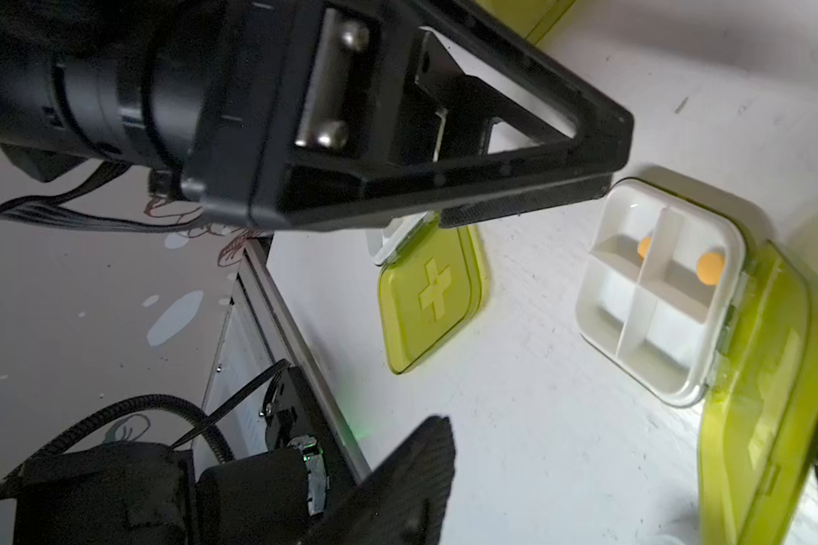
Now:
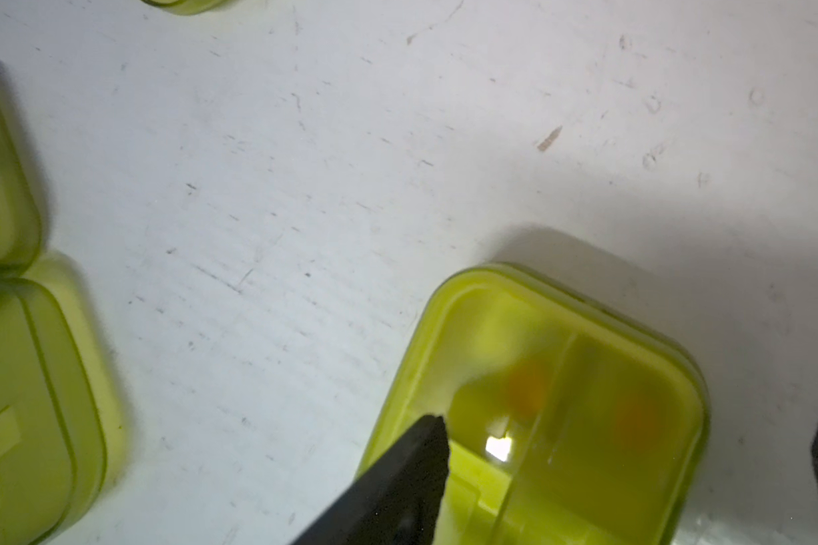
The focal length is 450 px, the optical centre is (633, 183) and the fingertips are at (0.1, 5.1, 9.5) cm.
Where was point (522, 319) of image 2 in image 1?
[647, 207]
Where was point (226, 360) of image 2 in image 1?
[526, 245]
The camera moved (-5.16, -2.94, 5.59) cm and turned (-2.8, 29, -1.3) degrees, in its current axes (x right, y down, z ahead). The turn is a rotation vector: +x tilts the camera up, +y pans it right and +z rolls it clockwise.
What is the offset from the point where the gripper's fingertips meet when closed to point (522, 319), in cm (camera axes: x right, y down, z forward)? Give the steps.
In image 1: (647, 207)
Lens distortion: small
Without the rotation = (647, 207) rotated by (2.8, -29, 1.3) degrees = (401, 184)
Shift in y = 184 − 319 = -135 px
Pixels from centre = 184 − 183 = 1 px
Depth = (focal length × move down − pixels from centre × move ahead) / shift = (450 × (-2.94) − 1 × 5.59) / (-135) = (-1323 − 5.59) / (-135) = -1328.59 / (-135) = 9.8 cm
Right of the camera ≈ -2.4 cm
Down from the camera ≈ 2.8 cm
Offset = (right, down, depth) − fingertips = (-2.4, 2.8, 9.8) − (0.1, 5.1, 9.5) = (-2.5, -2.3, 0.3) cm
Would the fingertips close on that exact spot? no
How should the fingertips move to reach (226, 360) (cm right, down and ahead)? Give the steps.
In image 1: (526, 245)
Lens distortion: small
Without the rotation = (526, 245) rotated by (2.8, -29, 1.3) degrees = (223, 232)
Shift in y = 232 − 360 = -128 px
Pixels from centre = 232 − 183 = 49 px
Depth = (focal length × move down − pixels from centre × move ahead) / shift = (450 × (-2.94) − 49 × 5.59) / (-128) = (-1323 − 273.91) / (-128) = -1596.91 / (-128) = 12.5 cm
Right of the camera ≈ -11.4 cm
Down from the camera ≈ 4.6 cm
Offset = (right, down, depth) − fingertips = (-11.4, 4.6, 12.5) − (0.1, 5.1, 9.5) = (-11.5, -0.5, 3.0) cm
Would the fingertips close on that exact spot? no
